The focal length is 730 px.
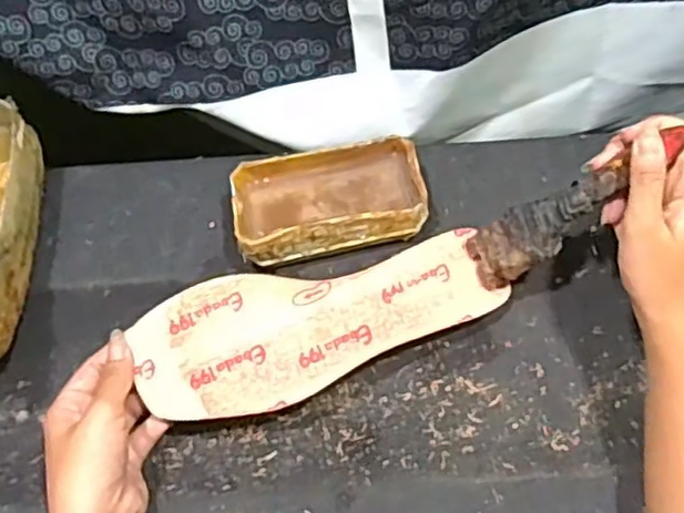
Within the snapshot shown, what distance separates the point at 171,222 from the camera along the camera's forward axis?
0.533 meters

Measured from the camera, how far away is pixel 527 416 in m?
0.468

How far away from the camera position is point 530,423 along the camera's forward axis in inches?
18.32

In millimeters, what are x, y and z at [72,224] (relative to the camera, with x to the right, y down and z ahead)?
(-191, -25, 537)

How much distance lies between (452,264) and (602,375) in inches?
4.82

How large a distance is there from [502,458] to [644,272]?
0.146 meters

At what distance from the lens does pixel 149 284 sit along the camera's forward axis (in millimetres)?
516

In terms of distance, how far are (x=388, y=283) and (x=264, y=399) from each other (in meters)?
0.106

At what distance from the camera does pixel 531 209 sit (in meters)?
0.443

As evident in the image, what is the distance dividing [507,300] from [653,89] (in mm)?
381

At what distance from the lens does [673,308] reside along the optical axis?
1.245ft

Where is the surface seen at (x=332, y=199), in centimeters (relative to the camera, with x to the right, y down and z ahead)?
(-0.5, -4.1, 51.4)

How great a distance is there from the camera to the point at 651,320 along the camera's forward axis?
386 millimetres

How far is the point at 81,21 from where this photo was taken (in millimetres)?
596

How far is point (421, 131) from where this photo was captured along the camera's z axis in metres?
0.673

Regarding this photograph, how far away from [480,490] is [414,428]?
0.197 ft

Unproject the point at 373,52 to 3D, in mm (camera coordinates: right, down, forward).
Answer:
(28, -176, 617)
